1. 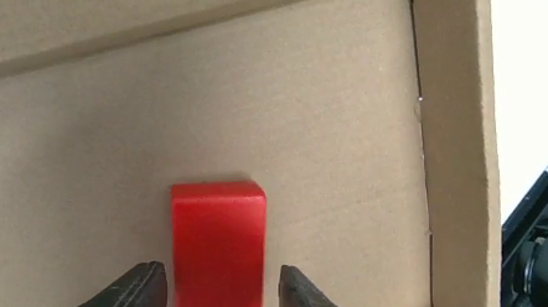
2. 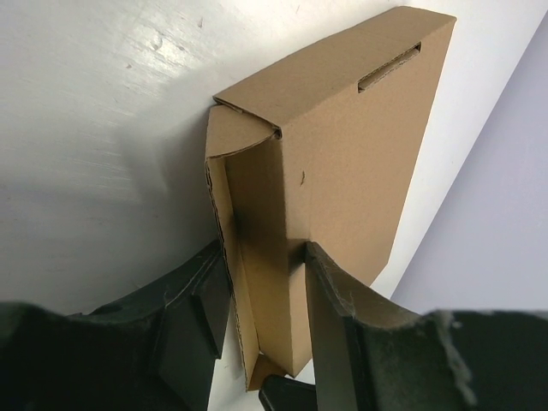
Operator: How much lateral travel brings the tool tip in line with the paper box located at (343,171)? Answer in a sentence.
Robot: The left/right gap between the gripper fingers and the paper box located at (343,171) measures 1.2 inches right.
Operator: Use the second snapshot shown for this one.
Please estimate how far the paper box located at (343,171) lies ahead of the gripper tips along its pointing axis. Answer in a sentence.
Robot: Measured along the approach axis, the fingertips are short of the paper box located at (343,171) by 0.6 inches.
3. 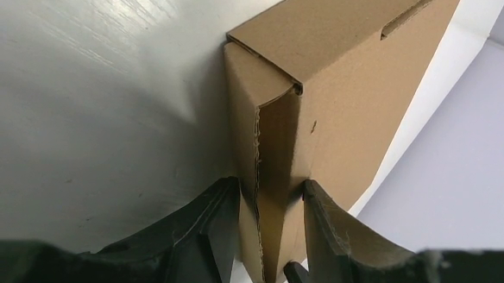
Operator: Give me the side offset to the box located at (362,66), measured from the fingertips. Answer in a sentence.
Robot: The side offset from the fingertips to the box located at (362,66) works out to 1.3 inches right.
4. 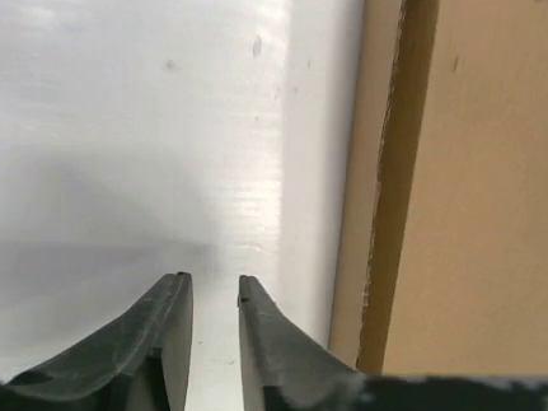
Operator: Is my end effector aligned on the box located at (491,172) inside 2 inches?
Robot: No
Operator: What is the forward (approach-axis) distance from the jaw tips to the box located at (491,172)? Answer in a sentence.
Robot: Counting only the direction the gripper points, the box located at (491,172) is ahead of the jaw tips by 1.7 inches.
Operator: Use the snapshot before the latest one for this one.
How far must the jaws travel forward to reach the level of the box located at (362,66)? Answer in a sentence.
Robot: Only counting the approach direction, the box located at (362,66) is forward of the fingertip plane by 0.6 inches.
